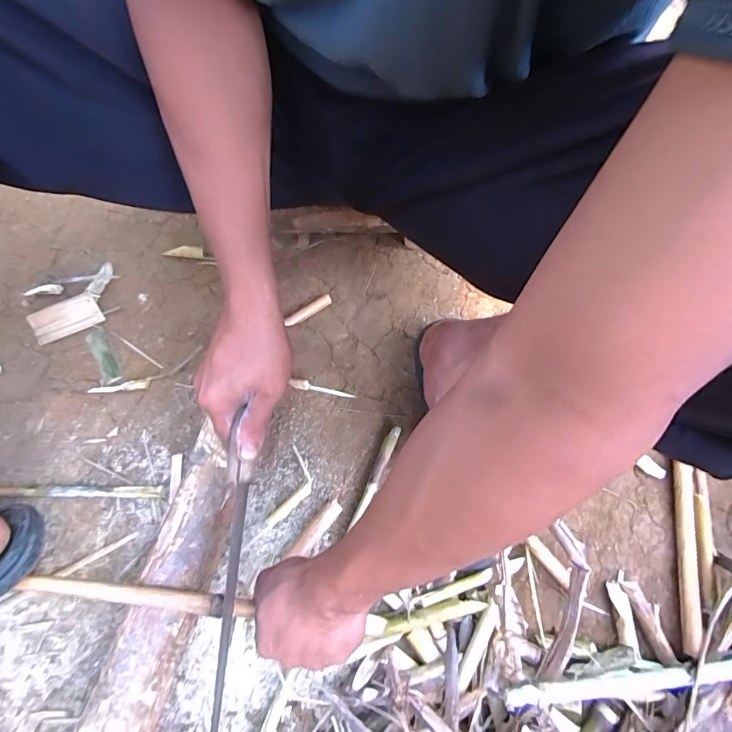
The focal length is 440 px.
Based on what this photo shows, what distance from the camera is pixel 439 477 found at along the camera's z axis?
21.8 centimetres

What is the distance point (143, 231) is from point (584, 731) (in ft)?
2.576

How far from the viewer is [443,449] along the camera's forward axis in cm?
21.8

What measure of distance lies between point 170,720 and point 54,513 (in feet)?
0.809

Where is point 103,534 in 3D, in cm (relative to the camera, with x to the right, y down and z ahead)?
(-28.6, 18.4, 47.7)

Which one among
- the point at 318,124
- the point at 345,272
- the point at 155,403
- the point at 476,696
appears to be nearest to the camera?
the point at 318,124

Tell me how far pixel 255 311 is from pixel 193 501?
0.220 metres

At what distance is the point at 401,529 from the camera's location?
243 mm

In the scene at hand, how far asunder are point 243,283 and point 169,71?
0.471 ft

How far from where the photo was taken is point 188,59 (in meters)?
0.281

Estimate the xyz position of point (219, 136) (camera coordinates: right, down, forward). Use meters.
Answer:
(-0.102, -0.160, 0.302)

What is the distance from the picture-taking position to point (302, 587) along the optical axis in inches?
13.06

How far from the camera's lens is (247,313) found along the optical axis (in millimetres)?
330

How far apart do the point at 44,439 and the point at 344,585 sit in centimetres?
43.0

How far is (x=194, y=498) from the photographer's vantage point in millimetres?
432

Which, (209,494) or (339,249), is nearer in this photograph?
(209,494)

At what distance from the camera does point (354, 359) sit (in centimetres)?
56.4

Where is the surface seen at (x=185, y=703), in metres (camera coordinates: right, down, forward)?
(-0.173, 0.324, 0.421)

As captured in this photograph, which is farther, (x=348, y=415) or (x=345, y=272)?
(x=345, y=272)

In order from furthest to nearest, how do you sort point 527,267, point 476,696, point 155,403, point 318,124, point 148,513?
point 155,403, point 148,513, point 476,696, point 318,124, point 527,267

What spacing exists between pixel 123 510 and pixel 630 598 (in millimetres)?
554

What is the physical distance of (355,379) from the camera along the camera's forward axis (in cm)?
55.7

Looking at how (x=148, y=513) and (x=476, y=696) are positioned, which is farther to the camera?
(x=148, y=513)
